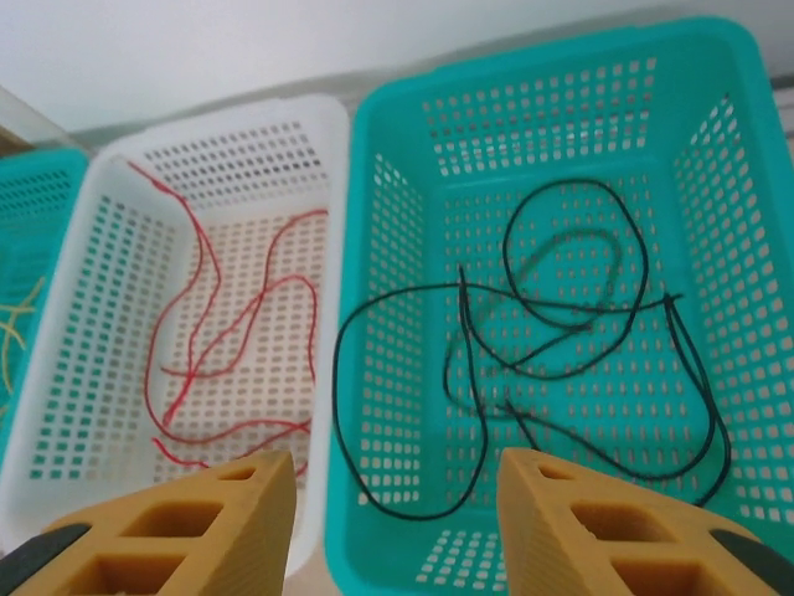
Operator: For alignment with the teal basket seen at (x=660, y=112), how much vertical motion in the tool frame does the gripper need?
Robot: 3.2cm up.
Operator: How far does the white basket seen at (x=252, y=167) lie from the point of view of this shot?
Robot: 45.6cm.
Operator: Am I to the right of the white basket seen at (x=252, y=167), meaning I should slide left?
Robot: Yes.
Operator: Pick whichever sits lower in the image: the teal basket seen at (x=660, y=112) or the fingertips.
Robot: The fingertips.
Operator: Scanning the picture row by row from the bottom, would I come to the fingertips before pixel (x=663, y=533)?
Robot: No.
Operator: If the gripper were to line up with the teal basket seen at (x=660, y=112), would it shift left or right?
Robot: Right.
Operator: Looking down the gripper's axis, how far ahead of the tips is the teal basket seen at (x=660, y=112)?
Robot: 31.6cm.
